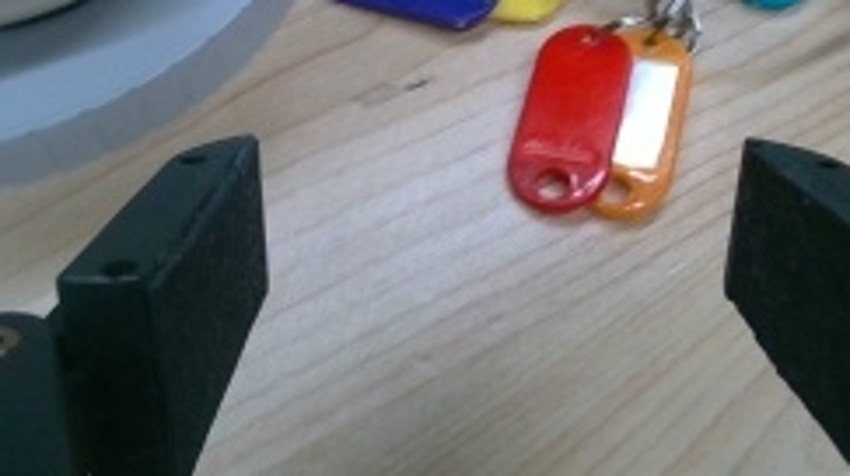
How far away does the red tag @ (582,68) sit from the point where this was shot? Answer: The camera is 17.1 cm from the red tag @ (582,68).
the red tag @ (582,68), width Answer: I'd put it at 2.0 cm.
